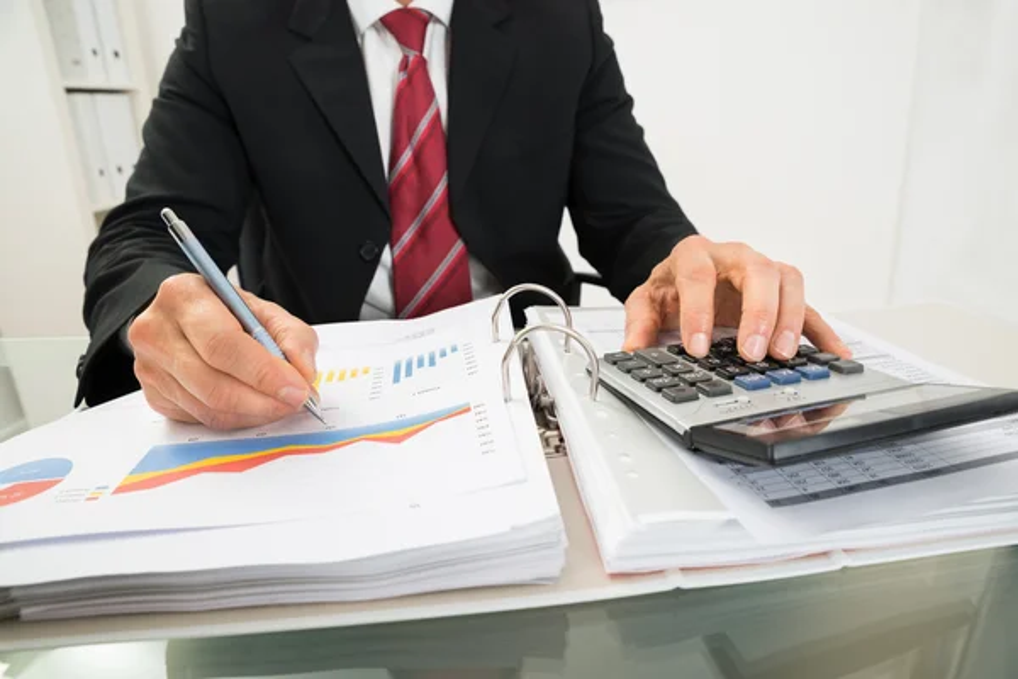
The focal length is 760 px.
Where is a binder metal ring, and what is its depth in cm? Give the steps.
Pixel: (555, 330)
Opposite edges: (504, 355), (596, 357)
Span in the image = √((596 - 504)² + (357 - 355)²) = 92 px
Real span ≈ 5.0 cm
Distance = focal length · real span / span in the image = 760 · 5.0 / 92 = 41.3 cm
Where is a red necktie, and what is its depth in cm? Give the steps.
Pixel: (419, 185)
Opposite edges: (406, 9), (430, 311)
Span in the image = √((430 - 406)² + (311 - 9)²) = 303 px
Real span ≈ 30.6 cm
Distance = focal length · real span / span in the image = 760 · 30.6 / 303 = 76.8 cm
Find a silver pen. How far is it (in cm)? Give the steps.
Pixel: (226, 292)
Opposite edges: (163, 209), (324, 423)
Span in the image = √((324 - 163)² + (423 - 209)²) = 268 px
Real span ≈ 14.7 cm
Distance = focal length · real span / span in the image = 760 · 14.7 / 268 = 41.7 cm
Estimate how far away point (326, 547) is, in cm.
31.2
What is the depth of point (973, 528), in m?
0.336
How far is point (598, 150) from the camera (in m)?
0.860
